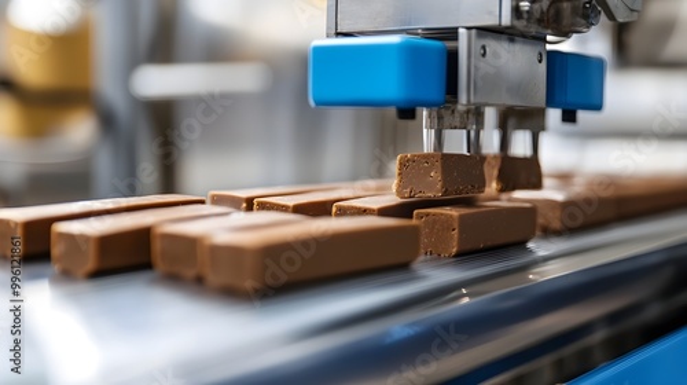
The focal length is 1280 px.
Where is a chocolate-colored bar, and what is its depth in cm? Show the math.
Location: (308, 253)
Edge pixels: (209, 267), (418, 237)
Size in pixels = √((418 − 209)² + (267 − 237)²) = 211 px
Real size ≈ 9.4 cm
Distance from the camera = focal length × real size / size in pixels = 1280 × 9.4 / 211 = 57.0 cm
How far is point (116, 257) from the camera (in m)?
0.586
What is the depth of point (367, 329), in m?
0.556
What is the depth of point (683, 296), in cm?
80.7
